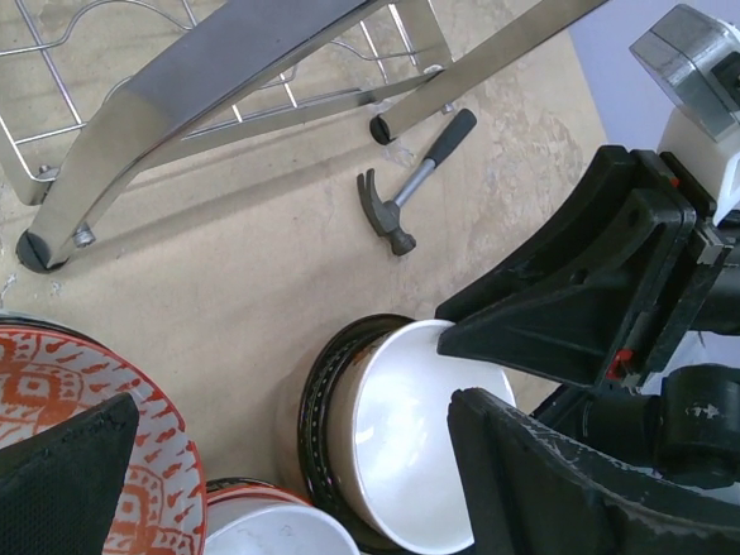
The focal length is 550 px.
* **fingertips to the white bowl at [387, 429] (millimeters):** 152
